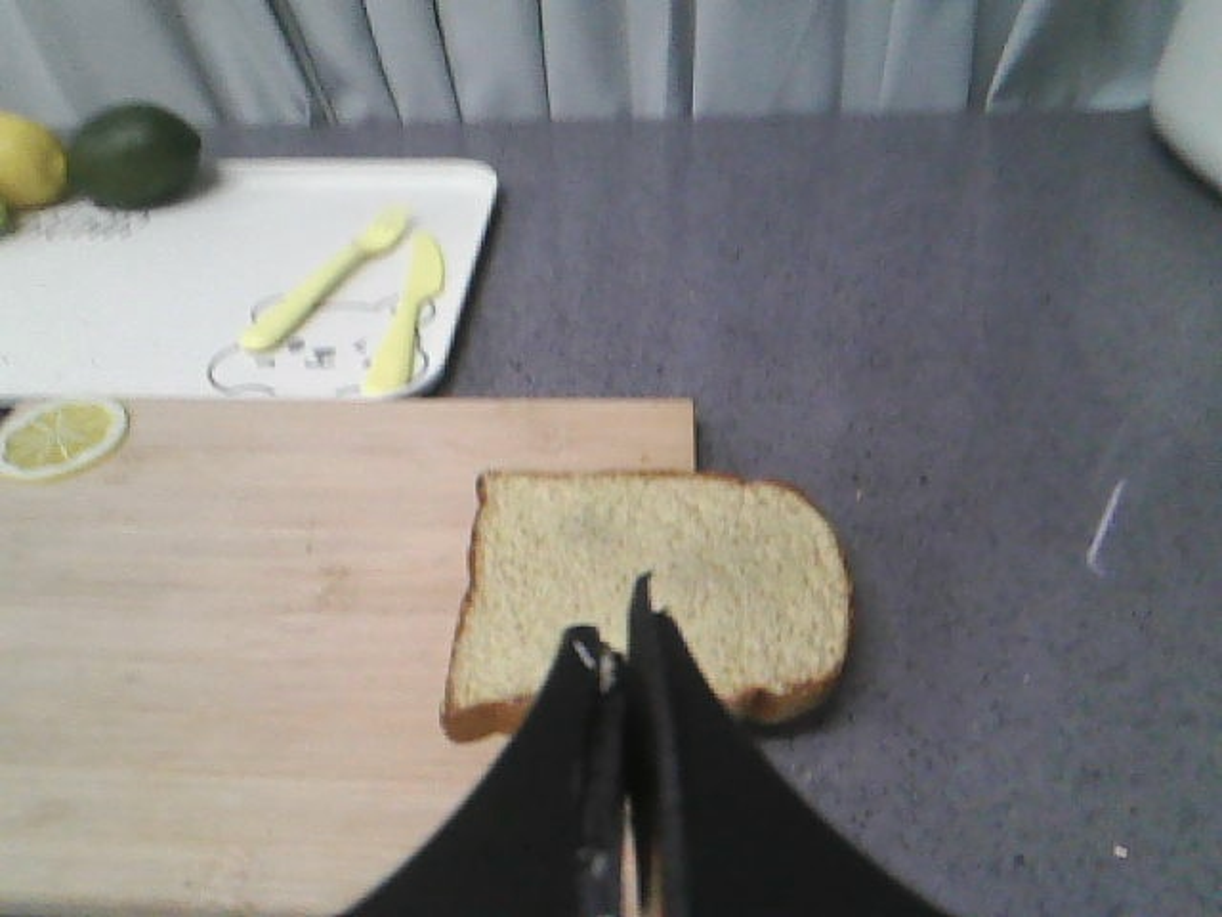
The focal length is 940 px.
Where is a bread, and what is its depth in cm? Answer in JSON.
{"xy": [745, 562], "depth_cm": 34.9}
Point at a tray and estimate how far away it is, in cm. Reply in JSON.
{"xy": [125, 304], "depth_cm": 54.8}
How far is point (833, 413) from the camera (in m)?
0.459
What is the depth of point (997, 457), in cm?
43.2
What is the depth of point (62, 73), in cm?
73.8
